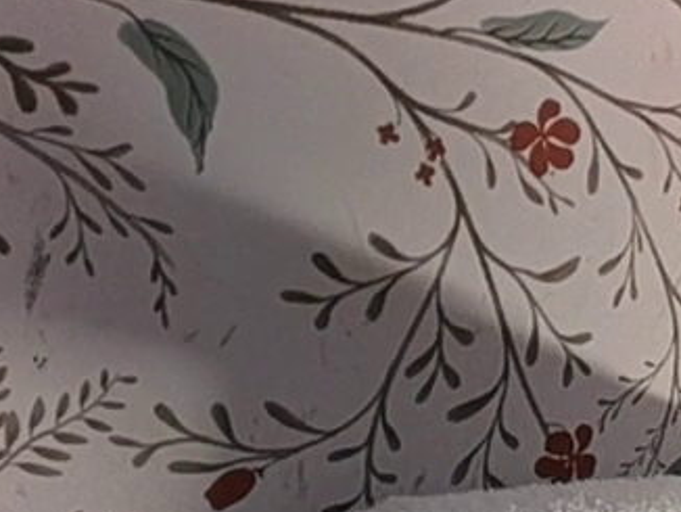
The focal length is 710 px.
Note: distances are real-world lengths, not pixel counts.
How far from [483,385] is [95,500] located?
0.271ft

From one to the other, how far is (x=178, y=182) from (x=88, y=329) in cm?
3.0

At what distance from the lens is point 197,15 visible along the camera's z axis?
0.373 feet

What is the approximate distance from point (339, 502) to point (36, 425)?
63 millimetres

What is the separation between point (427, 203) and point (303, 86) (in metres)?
0.032

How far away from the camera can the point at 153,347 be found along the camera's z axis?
4.87 inches

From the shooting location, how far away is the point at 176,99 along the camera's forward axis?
116mm

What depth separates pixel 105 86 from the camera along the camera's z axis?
0.112 metres

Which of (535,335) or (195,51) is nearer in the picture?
(195,51)

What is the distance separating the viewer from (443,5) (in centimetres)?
12.6

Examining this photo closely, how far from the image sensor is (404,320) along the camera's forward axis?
0.452 feet

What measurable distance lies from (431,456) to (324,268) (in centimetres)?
4.9

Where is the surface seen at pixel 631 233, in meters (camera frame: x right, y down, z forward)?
(0.065, -0.005, 0.150)

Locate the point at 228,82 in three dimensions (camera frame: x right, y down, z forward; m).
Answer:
(-0.019, -0.029, 0.118)

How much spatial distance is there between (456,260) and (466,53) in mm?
40

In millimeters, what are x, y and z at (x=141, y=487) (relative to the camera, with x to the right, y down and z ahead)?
(-39, 44, 129)

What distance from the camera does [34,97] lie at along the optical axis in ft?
0.356

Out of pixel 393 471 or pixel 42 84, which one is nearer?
pixel 42 84

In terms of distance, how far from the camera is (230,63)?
4.62 inches

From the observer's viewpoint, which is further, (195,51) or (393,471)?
(393,471)

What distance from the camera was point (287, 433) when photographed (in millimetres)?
135
